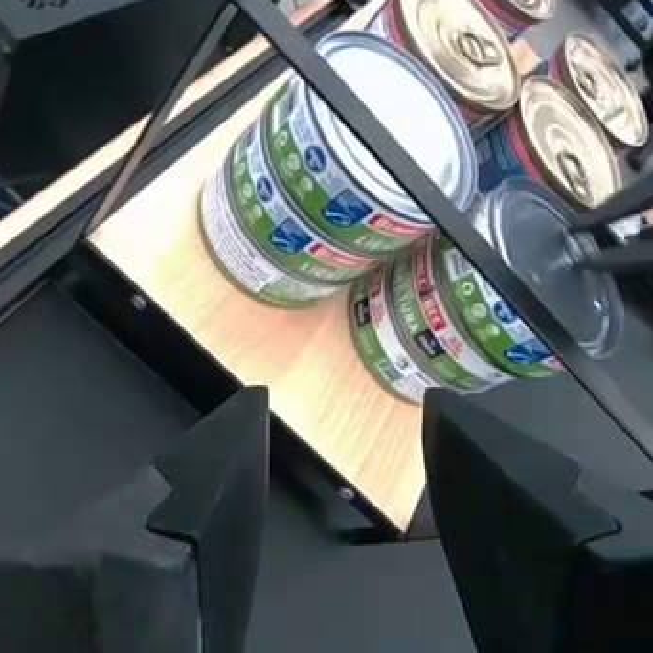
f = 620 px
<question>Is the tin @ <345, 192> positioned less than 0.1 metres from the arm's fingertips? (Y/N)</question>
<answer>N.</answer>
<question>Right or left: which way to slide the gripper toward the green-labelled can @ <387, 359>?</question>
<answer>Right.</answer>
<question>How far to go forward till I'm level with the green-labelled can @ <387, 359>?</question>
<answer>0.168 metres.</answer>
